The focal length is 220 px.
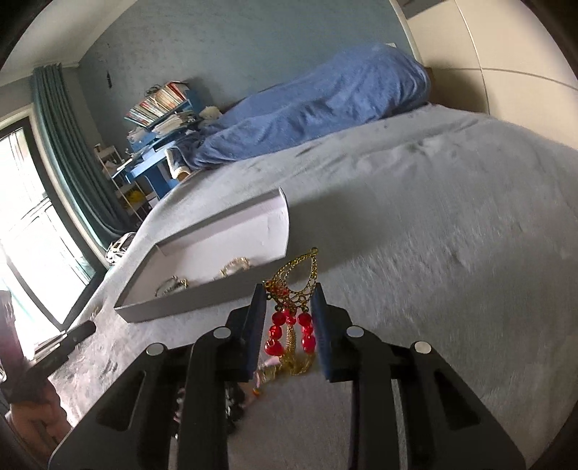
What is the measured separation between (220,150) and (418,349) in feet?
3.761

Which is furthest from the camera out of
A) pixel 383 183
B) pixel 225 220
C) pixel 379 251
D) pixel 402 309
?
pixel 225 220

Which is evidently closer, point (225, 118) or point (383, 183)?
point (383, 183)

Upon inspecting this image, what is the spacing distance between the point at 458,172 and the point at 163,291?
1.667 ft

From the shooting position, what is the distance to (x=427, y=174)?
11.51 inches

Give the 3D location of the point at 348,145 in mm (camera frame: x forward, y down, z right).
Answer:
(578, -259, 176)

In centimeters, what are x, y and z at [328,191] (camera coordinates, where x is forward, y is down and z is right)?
(37.8, -8.0, 7.3)

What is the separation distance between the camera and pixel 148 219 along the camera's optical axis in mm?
716

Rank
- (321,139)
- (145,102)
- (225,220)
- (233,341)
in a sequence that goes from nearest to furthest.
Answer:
(233,341)
(225,220)
(321,139)
(145,102)

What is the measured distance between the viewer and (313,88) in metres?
0.934

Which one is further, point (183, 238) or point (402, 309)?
point (183, 238)

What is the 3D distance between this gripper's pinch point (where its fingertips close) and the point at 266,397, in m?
0.083

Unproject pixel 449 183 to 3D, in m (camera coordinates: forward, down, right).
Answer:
(0.251, -0.078, 0.236)

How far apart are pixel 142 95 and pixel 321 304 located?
7.767ft

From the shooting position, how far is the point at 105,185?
5.294 ft

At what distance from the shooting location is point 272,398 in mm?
130

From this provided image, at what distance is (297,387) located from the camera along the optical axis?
0.133 m

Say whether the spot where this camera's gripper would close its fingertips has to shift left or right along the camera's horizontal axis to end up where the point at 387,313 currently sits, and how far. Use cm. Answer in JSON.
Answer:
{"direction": "right", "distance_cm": 7.8}

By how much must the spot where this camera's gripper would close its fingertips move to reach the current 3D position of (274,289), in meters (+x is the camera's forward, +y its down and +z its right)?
(0.011, -0.003, -0.009)

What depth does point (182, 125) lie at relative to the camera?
1.204m

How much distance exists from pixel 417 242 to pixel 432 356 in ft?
0.550

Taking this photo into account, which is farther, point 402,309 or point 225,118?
point 225,118

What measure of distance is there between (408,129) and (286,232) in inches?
20.77

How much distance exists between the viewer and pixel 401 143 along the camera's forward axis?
1.481ft

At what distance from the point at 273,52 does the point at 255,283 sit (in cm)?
184.1

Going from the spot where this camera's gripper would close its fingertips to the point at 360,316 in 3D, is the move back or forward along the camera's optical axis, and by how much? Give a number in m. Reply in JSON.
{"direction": "forward", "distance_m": 0.035}

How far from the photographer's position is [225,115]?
1.248 meters
